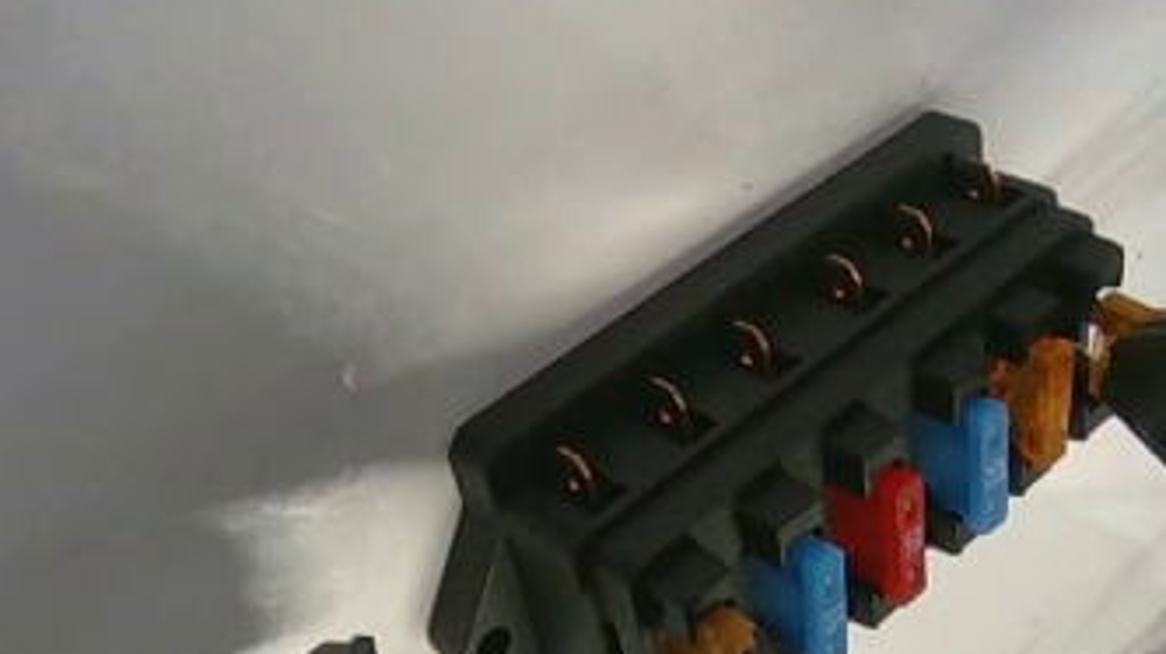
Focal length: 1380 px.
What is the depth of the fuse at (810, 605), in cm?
16.1
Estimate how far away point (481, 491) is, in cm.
15.9
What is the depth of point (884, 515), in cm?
16.6
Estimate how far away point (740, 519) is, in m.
0.158
